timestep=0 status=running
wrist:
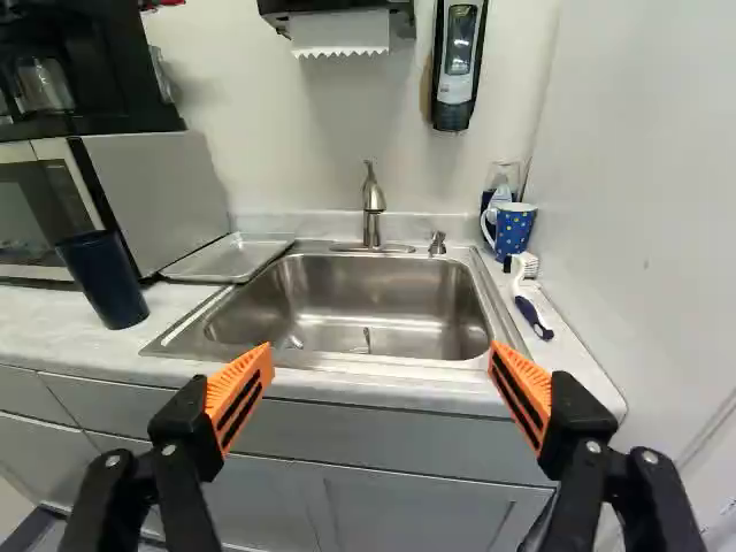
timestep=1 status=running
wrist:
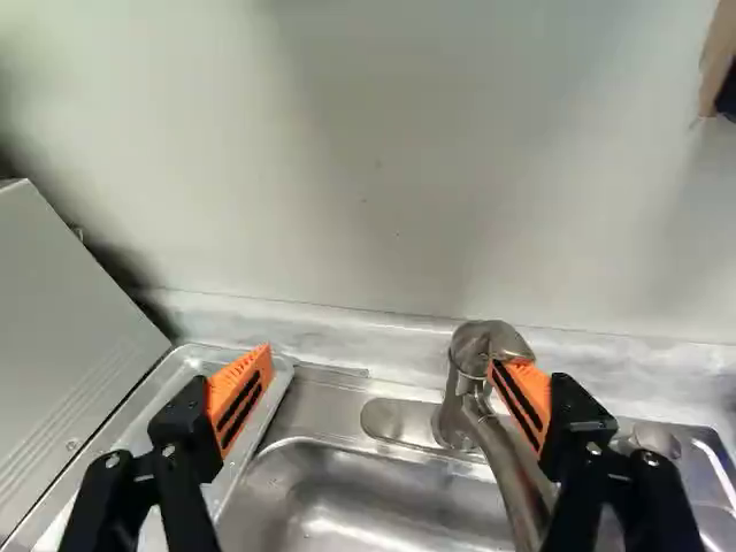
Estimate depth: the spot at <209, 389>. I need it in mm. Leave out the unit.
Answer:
130
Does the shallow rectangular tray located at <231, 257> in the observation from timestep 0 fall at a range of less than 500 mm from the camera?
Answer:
no
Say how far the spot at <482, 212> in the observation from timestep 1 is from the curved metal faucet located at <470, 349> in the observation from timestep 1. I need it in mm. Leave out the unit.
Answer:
137
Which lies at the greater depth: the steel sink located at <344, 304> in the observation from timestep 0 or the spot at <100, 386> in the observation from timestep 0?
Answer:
steel sink located at <344, 304> in the observation from timestep 0
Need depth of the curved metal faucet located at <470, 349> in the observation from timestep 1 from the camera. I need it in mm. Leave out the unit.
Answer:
232
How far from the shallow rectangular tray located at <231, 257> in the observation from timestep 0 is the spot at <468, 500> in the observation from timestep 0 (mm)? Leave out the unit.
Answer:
817
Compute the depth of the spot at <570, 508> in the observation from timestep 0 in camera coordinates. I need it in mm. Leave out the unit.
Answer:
84
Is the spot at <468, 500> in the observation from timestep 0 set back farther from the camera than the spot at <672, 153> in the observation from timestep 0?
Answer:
yes
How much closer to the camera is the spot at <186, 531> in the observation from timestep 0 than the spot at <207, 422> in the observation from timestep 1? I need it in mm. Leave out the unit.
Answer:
36
